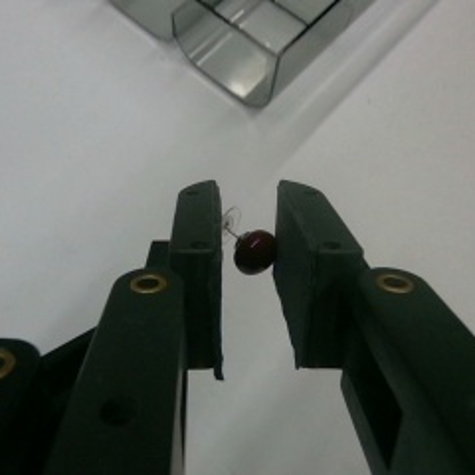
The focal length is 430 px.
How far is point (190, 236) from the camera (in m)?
0.086
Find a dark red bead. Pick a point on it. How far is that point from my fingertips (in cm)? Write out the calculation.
Where the fingertips would meet: at (256, 245), depth ≈ 11.2 cm
Dark red bead: at (256, 242), depth ≈ 10.7 cm
Ahead = object depth - fingertip depth = 10.7 - 11.2 = -0.5 cm
Right of the fingertips ≈ 0.0 cm
Down from the fingertips ≈ -0.1 cm
Straight-line distance = √(ahead² + right² + down²) = √((-0.5)² + 0.0² + (-0.1)²) = 0.5 cm
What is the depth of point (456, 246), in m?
0.194
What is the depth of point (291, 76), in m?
0.221
